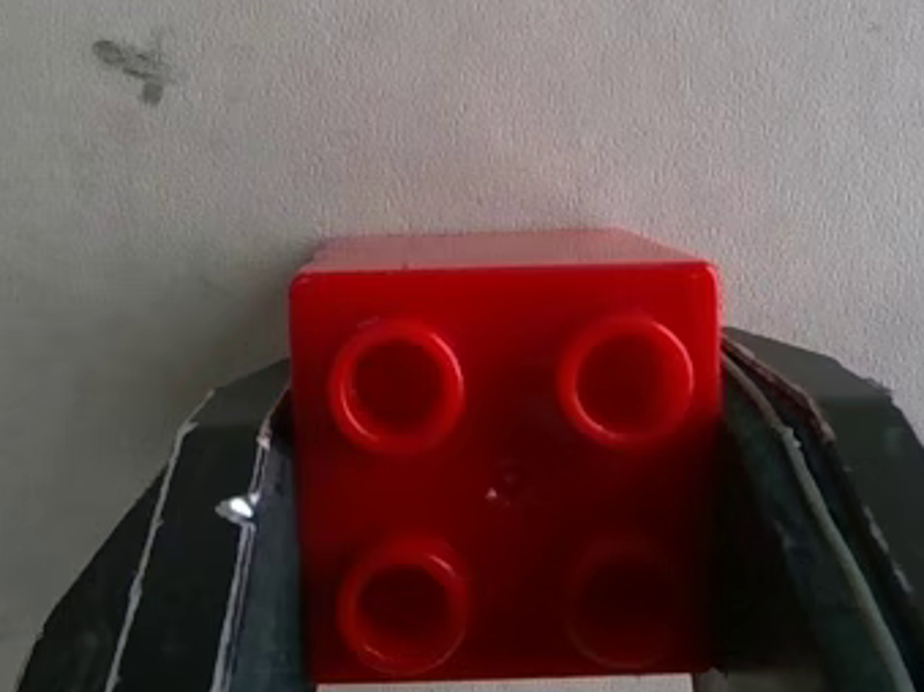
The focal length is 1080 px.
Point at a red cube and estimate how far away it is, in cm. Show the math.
Pixel: (511, 393)
Opposite edges: (299, 461), (713, 449)
Apparent size = sqrt((713 - 299)^2 + (461 - 449)^2) = 414 px
Real size: about 3.0 cm
Distance = focal length * real size / apparent size = 1080 * 3.0 / 414 = 7.8 cm
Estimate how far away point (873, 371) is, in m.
0.11
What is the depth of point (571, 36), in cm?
10.1
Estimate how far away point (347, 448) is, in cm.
7.9
